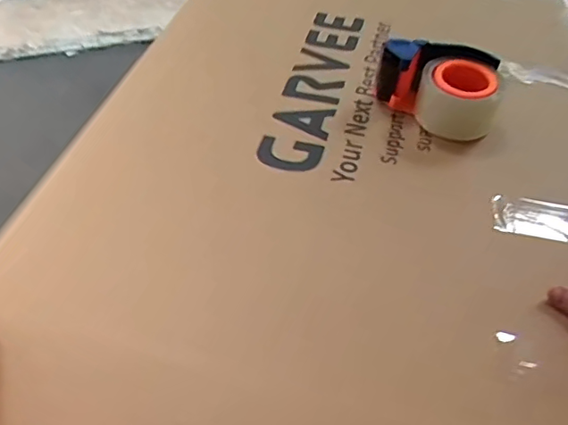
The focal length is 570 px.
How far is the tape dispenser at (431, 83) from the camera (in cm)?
69.5
